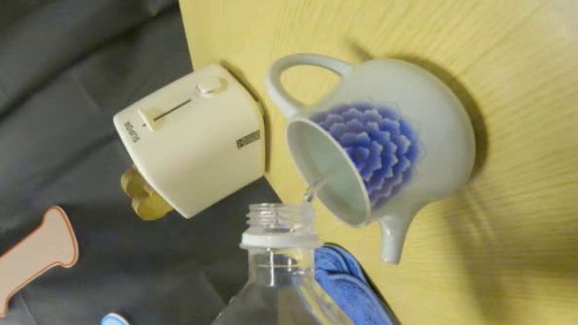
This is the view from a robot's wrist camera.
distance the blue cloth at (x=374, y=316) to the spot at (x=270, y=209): 0.349 meters.
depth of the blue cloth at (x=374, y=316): 0.359 meters.
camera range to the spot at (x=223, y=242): 0.517 meters.
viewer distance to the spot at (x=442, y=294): 0.219 meters.
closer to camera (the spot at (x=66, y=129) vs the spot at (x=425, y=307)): The spot at (x=425, y=307).
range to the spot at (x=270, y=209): 0.113 meters.
